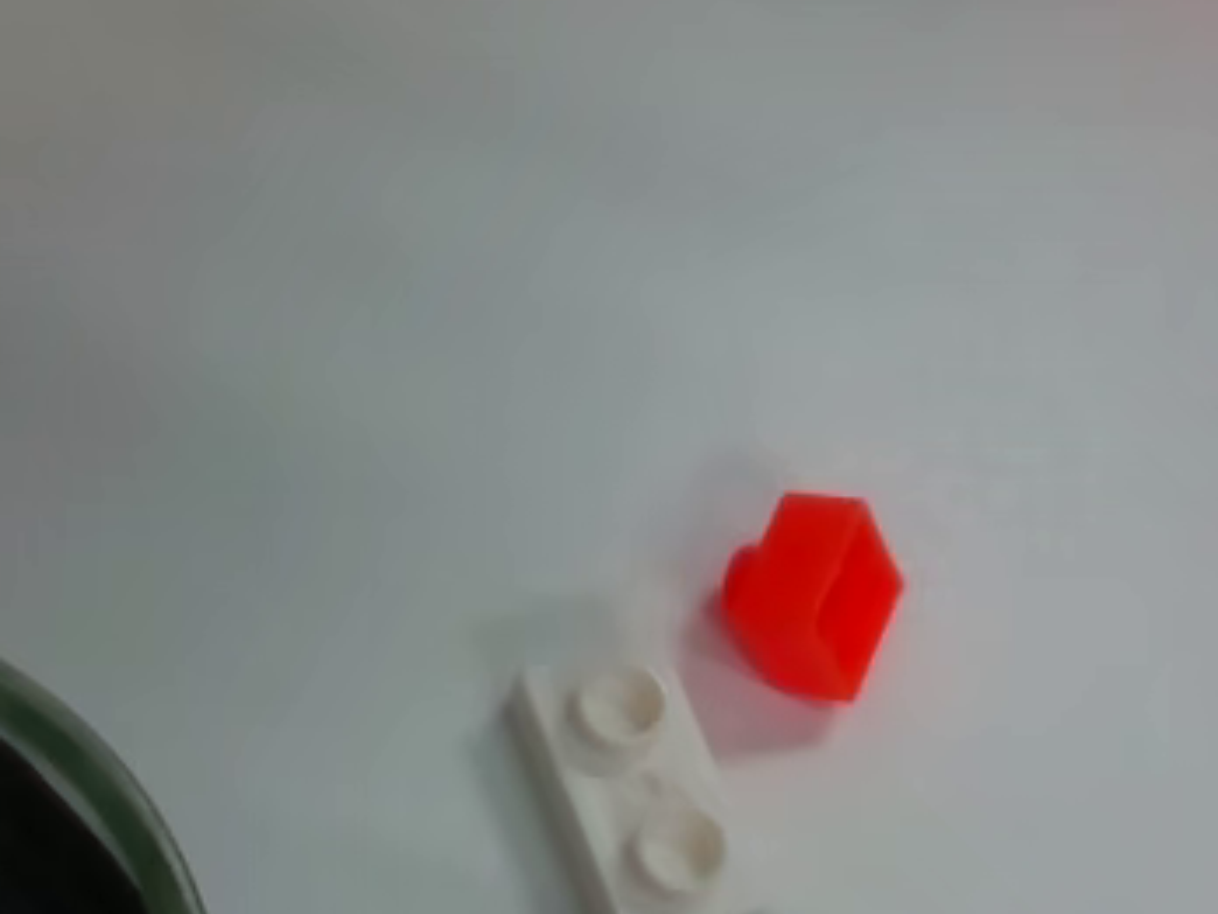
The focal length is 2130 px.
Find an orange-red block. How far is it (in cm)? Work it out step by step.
Position in the image: (810, 597)
Edges: (771, 680), (849, 500)
Span in the image = √((849 − 771)² + (680 − 500)²) = 196 px
Real span ≈ 2.0 cm
Depth = focal length × real span ÷ span in the image = 2130 × 2.0 ÷ 196 = 21.7 cm
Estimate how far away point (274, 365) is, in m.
0.23
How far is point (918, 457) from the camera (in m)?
0.24
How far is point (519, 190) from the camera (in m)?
0.24
